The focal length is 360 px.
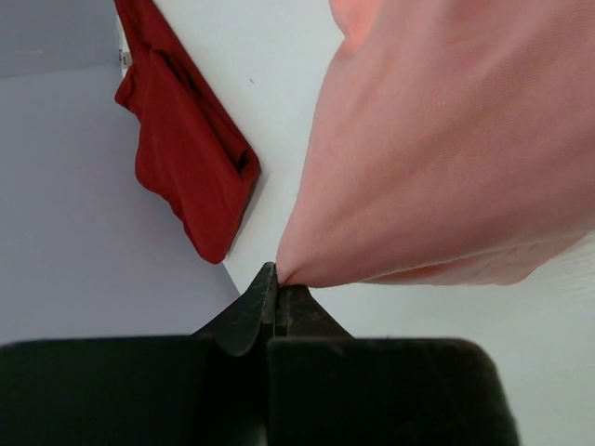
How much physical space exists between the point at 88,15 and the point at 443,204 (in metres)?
0.577

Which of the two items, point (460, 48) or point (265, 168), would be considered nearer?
point (460, 48)

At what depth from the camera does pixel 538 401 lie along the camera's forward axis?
0.653ft

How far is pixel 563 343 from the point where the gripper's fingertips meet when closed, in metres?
0.143

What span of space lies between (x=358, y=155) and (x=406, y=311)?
164 mm

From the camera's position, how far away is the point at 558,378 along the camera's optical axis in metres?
0.184

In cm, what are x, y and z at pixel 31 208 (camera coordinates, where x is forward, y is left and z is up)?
(47.3, 35.4, 2.6)

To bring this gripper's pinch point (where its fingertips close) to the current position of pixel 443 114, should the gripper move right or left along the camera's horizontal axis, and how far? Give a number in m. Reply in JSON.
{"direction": "right", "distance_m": 0.055}

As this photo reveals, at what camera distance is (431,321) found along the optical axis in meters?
0.241

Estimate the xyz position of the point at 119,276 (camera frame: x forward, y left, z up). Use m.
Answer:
(0.493, 0.246, -0.066)

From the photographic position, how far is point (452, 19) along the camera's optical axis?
0.130m

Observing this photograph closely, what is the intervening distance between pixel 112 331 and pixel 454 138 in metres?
0.484

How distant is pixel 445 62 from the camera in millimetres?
126

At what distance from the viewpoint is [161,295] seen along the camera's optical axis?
0.508 m

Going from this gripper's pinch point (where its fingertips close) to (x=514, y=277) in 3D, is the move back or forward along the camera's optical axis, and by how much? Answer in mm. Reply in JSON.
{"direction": "forward", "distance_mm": 30}

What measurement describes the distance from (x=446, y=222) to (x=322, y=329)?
6.7 centimetres

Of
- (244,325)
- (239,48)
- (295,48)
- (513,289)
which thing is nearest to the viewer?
(244,325)

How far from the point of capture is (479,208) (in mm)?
122

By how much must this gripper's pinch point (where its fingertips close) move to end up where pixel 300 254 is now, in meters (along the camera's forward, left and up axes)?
(-0.023, -0.006, 0.007)

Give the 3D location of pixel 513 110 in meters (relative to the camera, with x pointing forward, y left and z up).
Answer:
(0.120, -0.071, 0.039)

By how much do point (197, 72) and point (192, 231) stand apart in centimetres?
19.4

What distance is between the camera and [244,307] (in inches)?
3.80

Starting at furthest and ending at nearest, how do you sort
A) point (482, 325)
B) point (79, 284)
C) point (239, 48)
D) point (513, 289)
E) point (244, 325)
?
point (79, 284) → point (239, 48) → point (482, 325) → point (513, 289) → point (244, 325)

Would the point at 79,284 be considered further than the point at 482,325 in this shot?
Yes

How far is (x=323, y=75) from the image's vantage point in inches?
9.33

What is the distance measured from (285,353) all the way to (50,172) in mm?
583

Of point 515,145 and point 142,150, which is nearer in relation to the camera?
point 515,145
